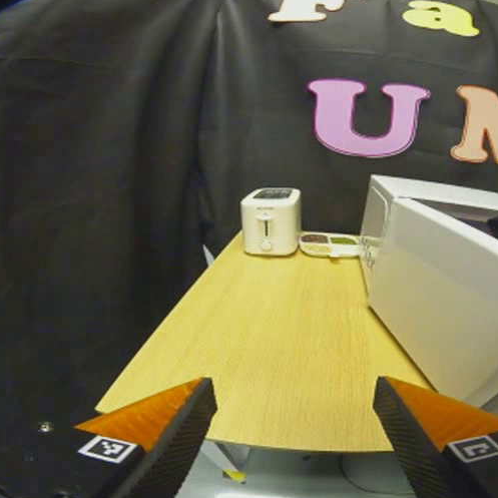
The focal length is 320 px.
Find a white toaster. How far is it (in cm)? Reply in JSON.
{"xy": [271, 220], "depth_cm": 68.9}
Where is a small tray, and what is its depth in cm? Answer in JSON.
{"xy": [330, 244], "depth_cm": 81.5}
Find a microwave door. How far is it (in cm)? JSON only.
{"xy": [475, 301], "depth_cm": 27.2}
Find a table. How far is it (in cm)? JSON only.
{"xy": [275, 351], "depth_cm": 41.8}
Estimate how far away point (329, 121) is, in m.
0.746
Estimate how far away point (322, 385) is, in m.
0.359
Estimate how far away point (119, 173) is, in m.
0.555
